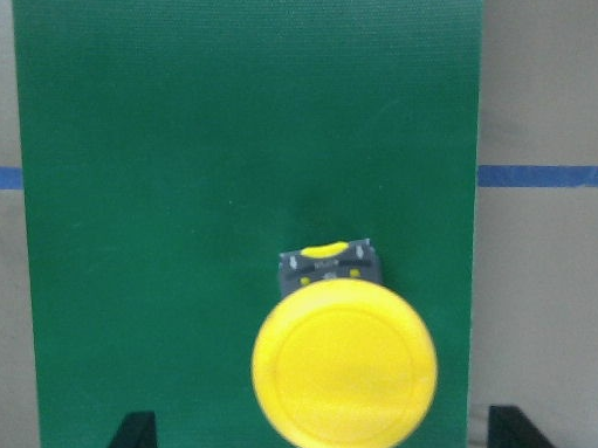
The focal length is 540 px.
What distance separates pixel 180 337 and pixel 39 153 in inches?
2.97

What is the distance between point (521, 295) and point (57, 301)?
20.4 centimetres

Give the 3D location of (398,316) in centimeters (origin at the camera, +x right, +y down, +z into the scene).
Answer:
(2.6, 2.4, 14.1)

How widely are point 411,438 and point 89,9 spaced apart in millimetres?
178

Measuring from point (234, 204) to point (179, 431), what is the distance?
81 mm

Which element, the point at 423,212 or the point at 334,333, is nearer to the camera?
the point at 334,333

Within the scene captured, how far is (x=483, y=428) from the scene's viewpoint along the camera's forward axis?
0.270m

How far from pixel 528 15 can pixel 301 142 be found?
14.0cm

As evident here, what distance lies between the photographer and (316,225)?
0.592 ft

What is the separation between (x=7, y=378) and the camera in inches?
10.08

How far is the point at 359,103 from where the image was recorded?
177 mm

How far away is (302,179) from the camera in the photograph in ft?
0.586

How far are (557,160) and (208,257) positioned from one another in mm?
171

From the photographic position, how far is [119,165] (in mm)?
174

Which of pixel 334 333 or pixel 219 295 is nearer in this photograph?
pixel 334 333

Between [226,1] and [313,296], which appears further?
[226,1]

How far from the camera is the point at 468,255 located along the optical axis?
7.23 inches

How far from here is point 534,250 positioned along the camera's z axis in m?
0.260

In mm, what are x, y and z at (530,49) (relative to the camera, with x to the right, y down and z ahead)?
(104, -78, 248)

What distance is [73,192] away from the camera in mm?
174

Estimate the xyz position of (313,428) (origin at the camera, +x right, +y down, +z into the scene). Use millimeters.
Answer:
(4, 53, 141)
